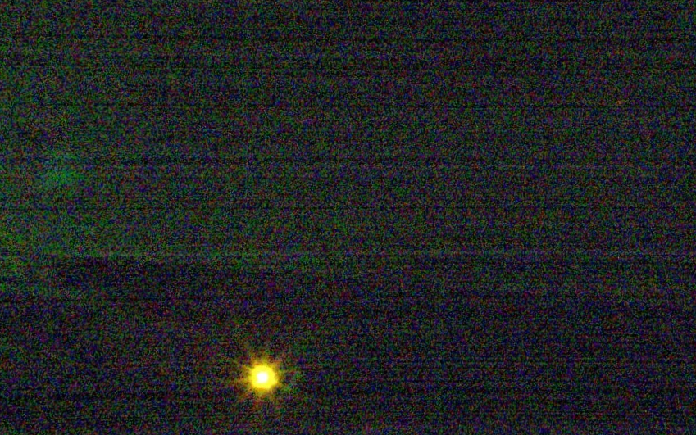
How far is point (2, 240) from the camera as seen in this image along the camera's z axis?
12.1ft

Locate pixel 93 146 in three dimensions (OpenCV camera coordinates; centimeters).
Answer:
(-91, -26, 316)

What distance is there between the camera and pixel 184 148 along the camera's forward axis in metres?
2.83

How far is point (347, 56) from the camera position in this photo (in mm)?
2341

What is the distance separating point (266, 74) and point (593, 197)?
112 centimetres

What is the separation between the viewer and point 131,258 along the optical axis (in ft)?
10.2

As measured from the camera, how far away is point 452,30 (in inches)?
82.7

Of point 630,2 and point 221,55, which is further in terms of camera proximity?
point 221,55

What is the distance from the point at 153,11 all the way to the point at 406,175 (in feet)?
3.94

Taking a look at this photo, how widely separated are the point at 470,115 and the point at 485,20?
0.24m

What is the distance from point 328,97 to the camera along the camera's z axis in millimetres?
2274

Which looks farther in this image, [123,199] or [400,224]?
[123,199]

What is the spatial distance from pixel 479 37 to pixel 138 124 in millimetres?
1405

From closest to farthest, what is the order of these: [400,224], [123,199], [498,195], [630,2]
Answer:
[630,2] < [498,195] < [400,224] < [123,199]

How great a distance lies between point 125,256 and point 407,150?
4.48ft

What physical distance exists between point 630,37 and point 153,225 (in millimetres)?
1775

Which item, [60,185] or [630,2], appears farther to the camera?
[60,185]

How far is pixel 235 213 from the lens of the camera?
2648 millimetres

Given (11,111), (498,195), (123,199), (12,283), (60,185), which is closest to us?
(498,195)

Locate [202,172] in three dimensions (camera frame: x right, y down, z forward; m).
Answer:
(-0.46, -0.14, 2.76)

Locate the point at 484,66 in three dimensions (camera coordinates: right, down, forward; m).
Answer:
(0.33, -0.35, 1.93)

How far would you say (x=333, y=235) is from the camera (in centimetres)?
238

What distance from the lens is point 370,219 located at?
230 centimetres
